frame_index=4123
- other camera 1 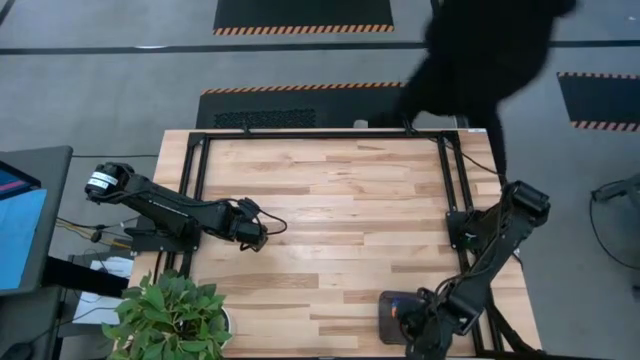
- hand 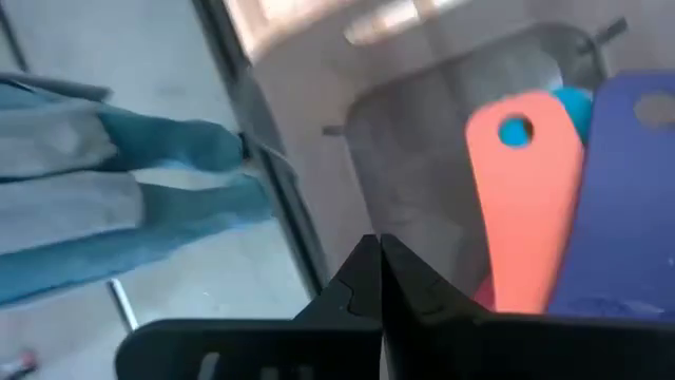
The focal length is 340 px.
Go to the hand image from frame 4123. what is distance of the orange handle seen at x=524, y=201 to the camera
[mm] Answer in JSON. {"estimate_mm": 103}
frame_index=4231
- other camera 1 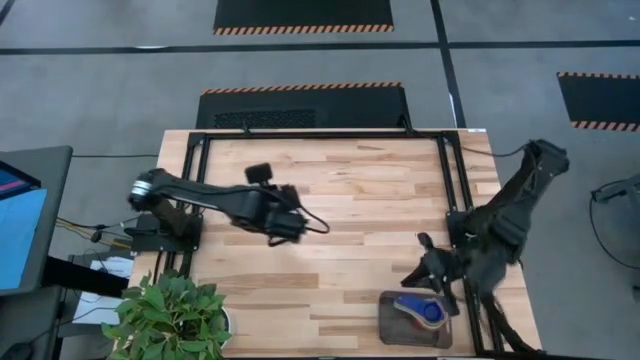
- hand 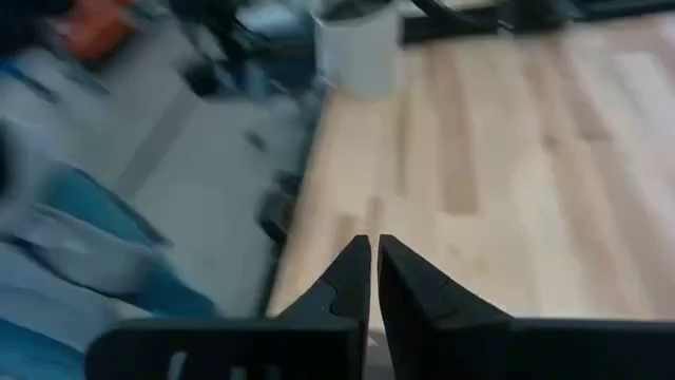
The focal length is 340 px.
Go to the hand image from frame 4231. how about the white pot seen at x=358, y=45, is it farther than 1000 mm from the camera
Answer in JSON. {"estimate": false}
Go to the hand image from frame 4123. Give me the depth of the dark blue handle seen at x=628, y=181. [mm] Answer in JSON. {"estimate_mm": 91}
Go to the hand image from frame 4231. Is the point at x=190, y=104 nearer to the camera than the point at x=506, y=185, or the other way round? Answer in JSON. {"estimate": "point at x=506, y=185"}
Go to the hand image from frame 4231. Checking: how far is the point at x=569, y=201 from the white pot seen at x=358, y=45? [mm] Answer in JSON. {"estimate_mm": 349}
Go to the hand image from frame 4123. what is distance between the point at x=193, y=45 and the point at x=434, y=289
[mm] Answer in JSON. {"estimate_mm": 1291}
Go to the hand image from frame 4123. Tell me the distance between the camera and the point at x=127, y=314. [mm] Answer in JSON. {"estimate_mm": 1428}
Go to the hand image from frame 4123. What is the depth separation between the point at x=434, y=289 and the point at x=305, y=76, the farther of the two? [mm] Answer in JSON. {"estimate_mm": 125}
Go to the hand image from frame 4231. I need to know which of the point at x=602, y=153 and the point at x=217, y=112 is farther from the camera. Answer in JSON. {"estimate": "point at x=217, y=112"}
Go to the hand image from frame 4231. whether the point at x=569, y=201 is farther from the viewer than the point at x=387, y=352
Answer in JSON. {"estimate": true}
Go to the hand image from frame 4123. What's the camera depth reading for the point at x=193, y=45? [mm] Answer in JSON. {"estimate_mm": 1140}
